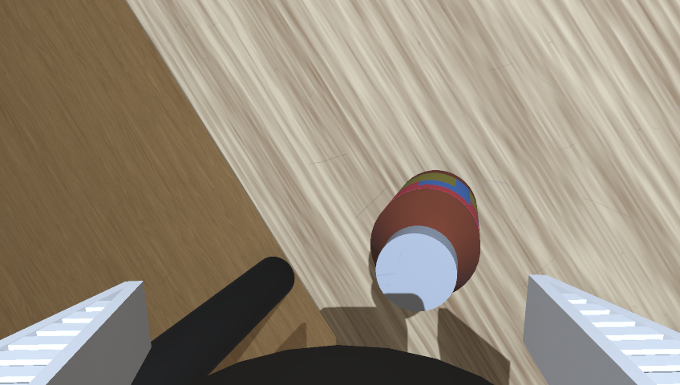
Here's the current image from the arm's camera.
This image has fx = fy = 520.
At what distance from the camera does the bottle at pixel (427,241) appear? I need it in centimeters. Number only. 19.0
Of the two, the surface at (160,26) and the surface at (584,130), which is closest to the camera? surface at (584,130)
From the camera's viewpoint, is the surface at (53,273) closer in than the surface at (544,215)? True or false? False
